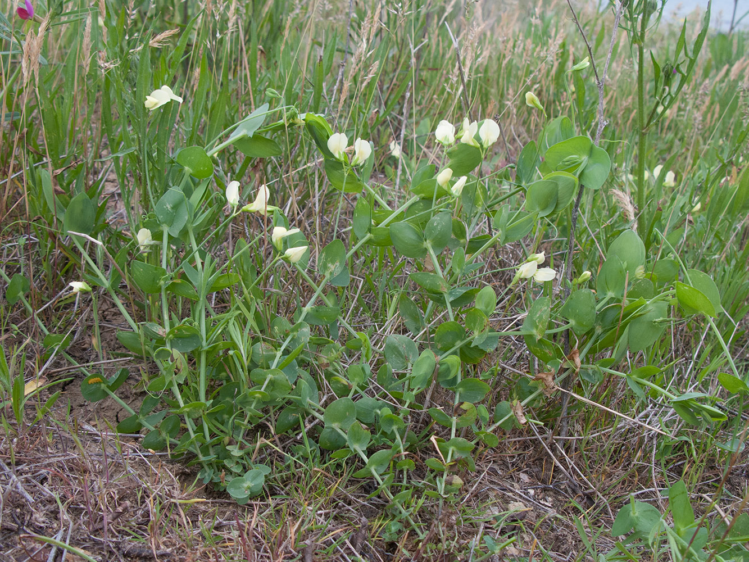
Work out how far the green leaf at (580,161) is from the camera's viewpoint.
=> 505 millimeters
Could you estimate how far point (39,213) is from the camera?
=> 544 millimeters
What is the depth value of point (538,199)?
=> 490 millimeters
Please tell me the depth of point (565,435) as seen from the camera.
=> 547 millimeters
Let me know the depth of point (501,474).
=> 525 millimeters
How far apart are the green leaf at (580,161) and point (39,213) in real space, point to point?
=> 355 millimeters
